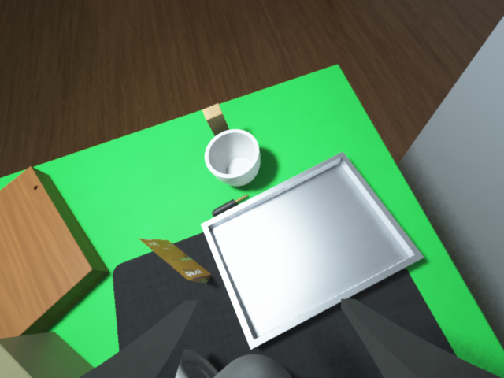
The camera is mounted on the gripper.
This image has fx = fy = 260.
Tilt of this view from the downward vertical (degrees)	25
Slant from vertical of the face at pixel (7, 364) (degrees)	90
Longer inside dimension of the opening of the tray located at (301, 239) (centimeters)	17.6
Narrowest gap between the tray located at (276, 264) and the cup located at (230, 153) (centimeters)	2.1
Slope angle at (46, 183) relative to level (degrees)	90
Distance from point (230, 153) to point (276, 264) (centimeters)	15.3
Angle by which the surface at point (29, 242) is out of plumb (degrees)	90
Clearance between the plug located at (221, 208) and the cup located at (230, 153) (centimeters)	1.2
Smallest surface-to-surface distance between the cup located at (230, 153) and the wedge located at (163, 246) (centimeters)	9.7
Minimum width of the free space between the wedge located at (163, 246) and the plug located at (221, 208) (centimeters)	5.5
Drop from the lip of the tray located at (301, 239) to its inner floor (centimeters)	1.4
